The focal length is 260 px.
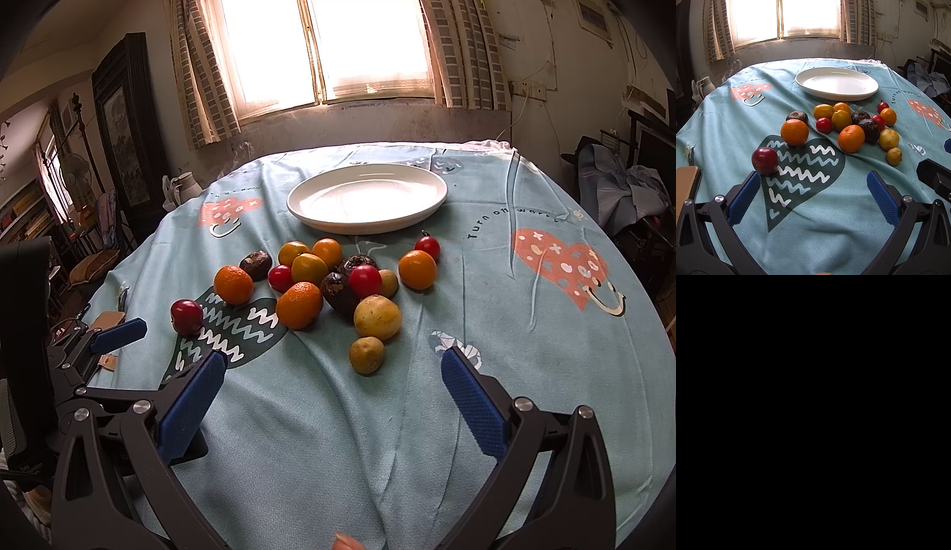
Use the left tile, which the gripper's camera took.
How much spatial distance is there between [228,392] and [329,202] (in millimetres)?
336

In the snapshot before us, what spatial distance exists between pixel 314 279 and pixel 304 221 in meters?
0.118

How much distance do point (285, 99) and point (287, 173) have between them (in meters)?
0.780

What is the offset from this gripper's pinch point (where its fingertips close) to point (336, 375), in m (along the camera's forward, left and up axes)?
(0.049, 0.000, -0.036)

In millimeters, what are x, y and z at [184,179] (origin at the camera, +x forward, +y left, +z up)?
(1008, 704, 454)

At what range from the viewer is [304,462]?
0.449 ft

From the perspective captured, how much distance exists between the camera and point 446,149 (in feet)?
1.979

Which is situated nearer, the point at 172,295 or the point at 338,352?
the point at 338,352

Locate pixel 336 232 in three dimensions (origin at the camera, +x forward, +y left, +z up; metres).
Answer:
(0.333, -0.002, 0.056)

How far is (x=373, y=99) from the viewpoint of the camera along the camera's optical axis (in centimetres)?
99.9

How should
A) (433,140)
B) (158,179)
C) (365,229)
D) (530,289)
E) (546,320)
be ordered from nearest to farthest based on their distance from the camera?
(546,320) → (530,289) → (365,229) → (433,140) → (158,179)

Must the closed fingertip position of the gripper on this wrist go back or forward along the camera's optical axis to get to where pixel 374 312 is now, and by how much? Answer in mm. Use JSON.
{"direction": "forward", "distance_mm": 71}

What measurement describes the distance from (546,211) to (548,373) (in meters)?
0.288

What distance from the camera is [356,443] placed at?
0.143 metres

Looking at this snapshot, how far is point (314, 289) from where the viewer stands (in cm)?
23.2

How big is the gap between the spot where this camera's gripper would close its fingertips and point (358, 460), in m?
0.080

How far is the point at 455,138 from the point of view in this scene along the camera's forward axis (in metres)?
1.007

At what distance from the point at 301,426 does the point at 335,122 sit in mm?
1274

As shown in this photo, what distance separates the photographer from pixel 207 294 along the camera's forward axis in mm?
306

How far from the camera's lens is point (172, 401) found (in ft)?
0.218

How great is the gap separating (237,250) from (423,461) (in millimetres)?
360

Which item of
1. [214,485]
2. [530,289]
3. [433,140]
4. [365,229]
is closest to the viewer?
[214,485]

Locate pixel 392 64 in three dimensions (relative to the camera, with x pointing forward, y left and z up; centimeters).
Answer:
(87.2, -26.6, 96.1)

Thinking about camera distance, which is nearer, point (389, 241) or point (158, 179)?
point (389, 241)

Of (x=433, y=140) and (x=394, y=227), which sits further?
(x=433, y=140)

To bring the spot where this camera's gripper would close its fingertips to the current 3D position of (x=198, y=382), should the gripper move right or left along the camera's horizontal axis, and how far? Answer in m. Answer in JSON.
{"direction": "left", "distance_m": 0.053}

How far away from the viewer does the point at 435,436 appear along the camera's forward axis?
13.3 cm
